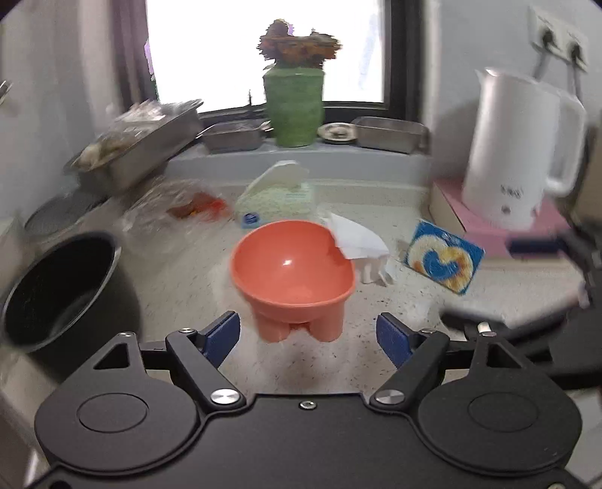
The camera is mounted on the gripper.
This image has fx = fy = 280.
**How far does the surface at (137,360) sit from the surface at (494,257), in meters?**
0.45

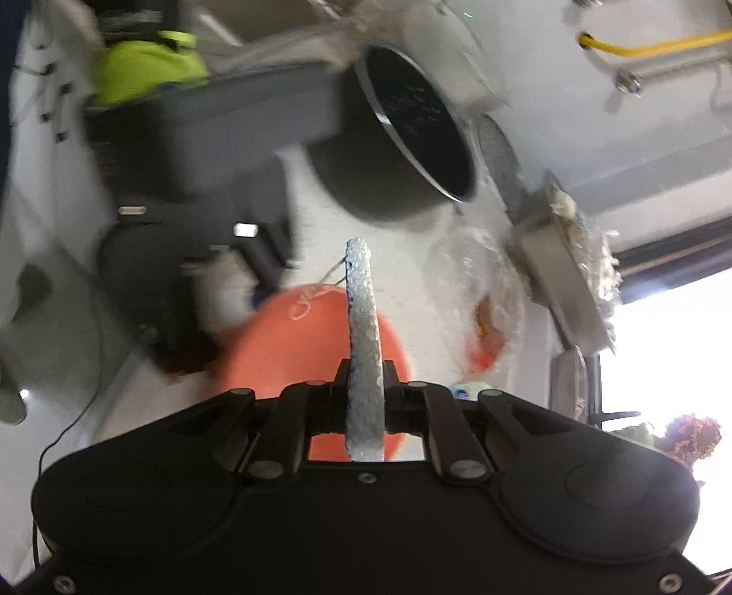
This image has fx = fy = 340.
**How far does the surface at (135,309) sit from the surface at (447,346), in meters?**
0.39

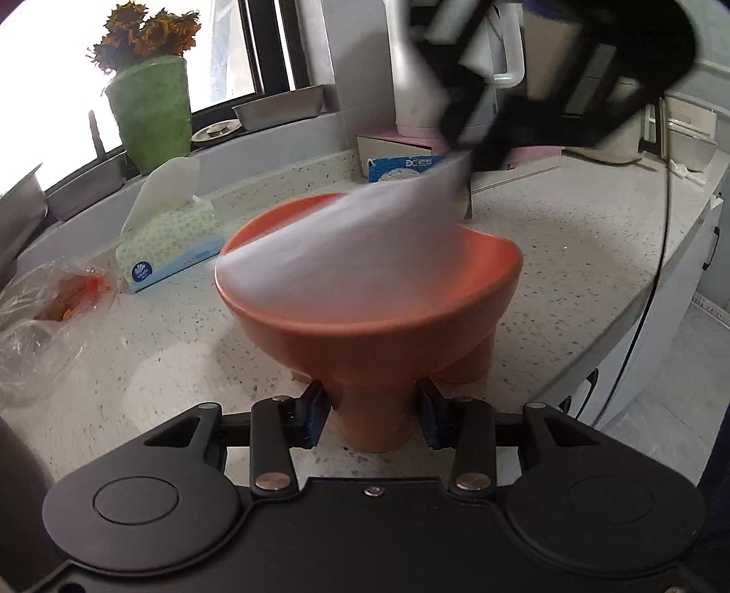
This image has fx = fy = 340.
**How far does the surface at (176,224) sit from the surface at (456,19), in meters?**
0.34

